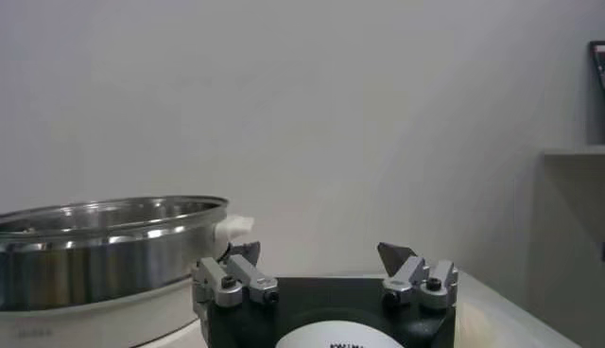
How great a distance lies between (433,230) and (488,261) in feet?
0.51

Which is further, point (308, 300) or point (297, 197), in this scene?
point (297, 197)

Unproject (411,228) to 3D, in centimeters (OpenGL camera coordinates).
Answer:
(24.2, -11.6, -71.8)

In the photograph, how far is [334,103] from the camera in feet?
2.27

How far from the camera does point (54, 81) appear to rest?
26.68 inches

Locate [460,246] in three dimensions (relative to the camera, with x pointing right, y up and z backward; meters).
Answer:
(0.359, -0.159, -0.724)

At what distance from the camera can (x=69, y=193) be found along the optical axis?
2.288 feet

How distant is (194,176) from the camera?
70.8 centimetres

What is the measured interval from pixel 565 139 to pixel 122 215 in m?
0.94

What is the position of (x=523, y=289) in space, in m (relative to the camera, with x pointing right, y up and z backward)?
(0.516, -0.266, -0.738)

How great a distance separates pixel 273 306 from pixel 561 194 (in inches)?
33.42

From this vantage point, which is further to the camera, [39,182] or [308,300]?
[39,182]

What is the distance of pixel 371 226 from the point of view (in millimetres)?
717

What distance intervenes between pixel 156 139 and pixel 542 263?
937 millimetres

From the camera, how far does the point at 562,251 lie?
2.403 feet

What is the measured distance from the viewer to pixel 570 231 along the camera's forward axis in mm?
736

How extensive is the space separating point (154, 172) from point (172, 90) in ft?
0.62

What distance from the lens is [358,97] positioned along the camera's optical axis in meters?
0.69

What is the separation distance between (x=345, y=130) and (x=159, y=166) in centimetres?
42.6

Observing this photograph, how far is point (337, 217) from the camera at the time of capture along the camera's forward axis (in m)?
0.71
